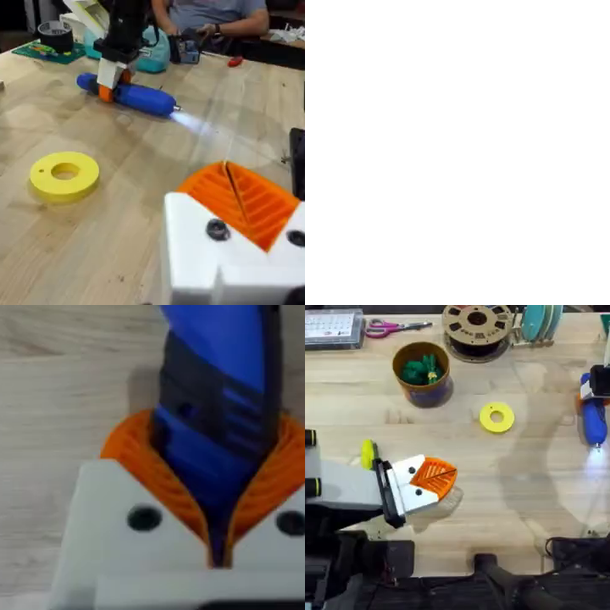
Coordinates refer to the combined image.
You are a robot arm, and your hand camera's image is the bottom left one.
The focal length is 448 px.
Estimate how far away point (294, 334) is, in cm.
19.5
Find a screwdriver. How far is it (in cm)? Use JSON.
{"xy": [217, 333], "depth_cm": 17.3}
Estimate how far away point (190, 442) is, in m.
0.182
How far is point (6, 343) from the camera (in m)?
0.192
